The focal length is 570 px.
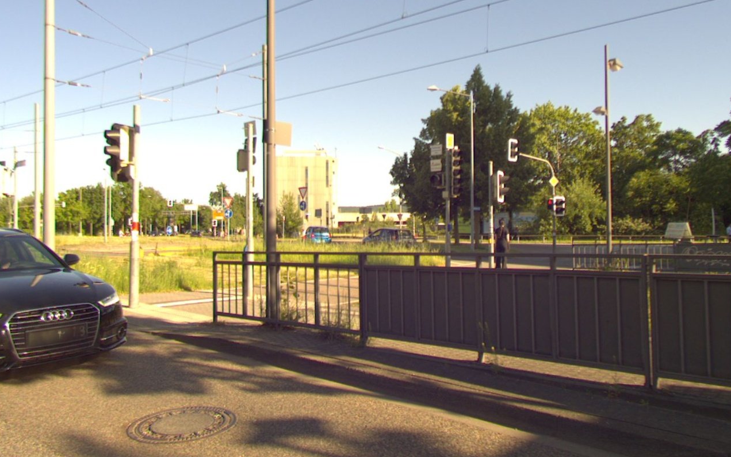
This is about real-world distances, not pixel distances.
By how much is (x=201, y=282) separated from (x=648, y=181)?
59316 mm

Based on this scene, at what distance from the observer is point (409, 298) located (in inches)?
438

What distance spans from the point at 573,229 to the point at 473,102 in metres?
29.2

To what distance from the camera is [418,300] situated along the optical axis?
408 inches

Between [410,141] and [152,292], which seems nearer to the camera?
[152,292]

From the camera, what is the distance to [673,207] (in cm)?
5823

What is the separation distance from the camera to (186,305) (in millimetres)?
10427

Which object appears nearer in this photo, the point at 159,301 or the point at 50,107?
the point at 159,301

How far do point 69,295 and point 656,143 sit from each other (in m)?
68.0

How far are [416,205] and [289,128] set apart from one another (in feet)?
131

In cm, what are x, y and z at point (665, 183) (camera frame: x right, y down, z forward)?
(3204, -466, 6090)

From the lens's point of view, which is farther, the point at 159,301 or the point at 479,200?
the point at 479,200

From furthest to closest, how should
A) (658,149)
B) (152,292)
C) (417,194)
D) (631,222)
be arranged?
(658,149) → (631,222) → (417,194) → (152,292)

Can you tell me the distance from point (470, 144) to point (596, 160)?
1772 inches

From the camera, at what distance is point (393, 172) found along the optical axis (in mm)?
48959

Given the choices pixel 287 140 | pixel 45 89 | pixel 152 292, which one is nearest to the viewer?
pixel 287 140

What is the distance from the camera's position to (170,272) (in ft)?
47.6

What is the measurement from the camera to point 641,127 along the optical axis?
7070 centimetres

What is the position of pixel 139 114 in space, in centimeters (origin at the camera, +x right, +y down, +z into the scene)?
(-391, -193, 992)

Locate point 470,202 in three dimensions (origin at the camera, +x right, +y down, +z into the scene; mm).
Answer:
(7491, -1802, 40645)

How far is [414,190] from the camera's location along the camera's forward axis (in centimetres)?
4214

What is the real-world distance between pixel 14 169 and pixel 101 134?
44.1 ft

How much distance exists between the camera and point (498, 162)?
124ft
